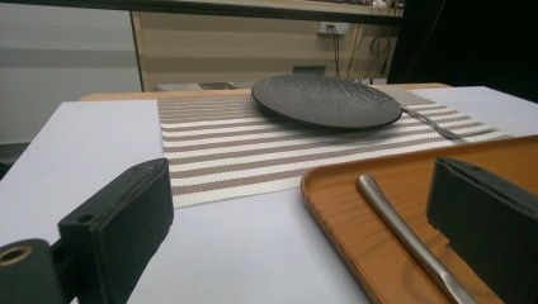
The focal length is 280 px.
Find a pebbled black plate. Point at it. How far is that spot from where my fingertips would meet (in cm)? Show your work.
Where the fingertips would meet: pixel (293, 169), depth ~ 11.4 cm
Pebbled black plate: pixel (328, 101), depth ~ 41.4 cm
Forward = object depth - fingertip depth = 41.4 - 11.4 = 30.0 cm
Right of the fingertips ~ 7.8 cm
Down from the fingertips ~ -8.2 cm
Straight-line distance = sqrt(forward**2 + right**2 + down**2) = sqrt(30.0**2 + 7.8**2 + (-8.2)**2) = 32.1 cm
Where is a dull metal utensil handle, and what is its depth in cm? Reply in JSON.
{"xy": [439, 274], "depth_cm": 16.2}
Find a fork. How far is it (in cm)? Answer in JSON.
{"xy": [443, 132], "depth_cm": 36.5}
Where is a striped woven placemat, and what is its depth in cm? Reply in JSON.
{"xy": [241, 152], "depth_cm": 28.0}
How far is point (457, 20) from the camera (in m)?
1.28
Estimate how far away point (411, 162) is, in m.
0.28
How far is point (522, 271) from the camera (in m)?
0.06
